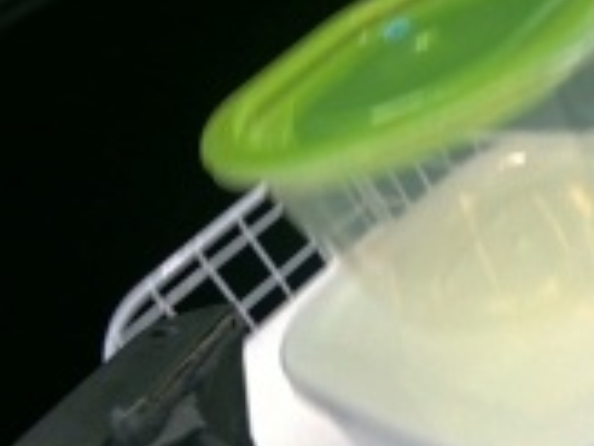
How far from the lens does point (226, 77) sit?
126.2cm

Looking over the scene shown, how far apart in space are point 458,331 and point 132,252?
106.9cm

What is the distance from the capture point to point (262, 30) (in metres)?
1.28

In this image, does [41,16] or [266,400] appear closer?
[266,400]

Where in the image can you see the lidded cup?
[461, 59]

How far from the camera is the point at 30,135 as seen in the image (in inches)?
45.68

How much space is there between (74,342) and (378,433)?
1.07 meters

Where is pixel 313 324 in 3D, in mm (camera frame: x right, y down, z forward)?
(5, 28, 223)

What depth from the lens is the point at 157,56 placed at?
1.22m

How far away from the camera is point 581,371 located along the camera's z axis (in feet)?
0.49

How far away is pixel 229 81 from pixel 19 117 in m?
0.29

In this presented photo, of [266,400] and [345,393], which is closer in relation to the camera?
[345,393]

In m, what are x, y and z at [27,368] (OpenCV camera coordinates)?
(-0.358, 0.202, 1.168)

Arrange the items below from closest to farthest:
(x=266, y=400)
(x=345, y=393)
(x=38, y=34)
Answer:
(x=345, y=393) < (x=266, y=400) < (x=38, y=34)

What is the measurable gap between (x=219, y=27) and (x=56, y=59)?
230 millimetres

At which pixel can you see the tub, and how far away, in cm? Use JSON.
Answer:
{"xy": [581, 415], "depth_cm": 13.7}

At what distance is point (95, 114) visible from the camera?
1192 millimetres

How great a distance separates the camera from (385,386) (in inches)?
7.10

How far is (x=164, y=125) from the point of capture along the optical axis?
4.036ft
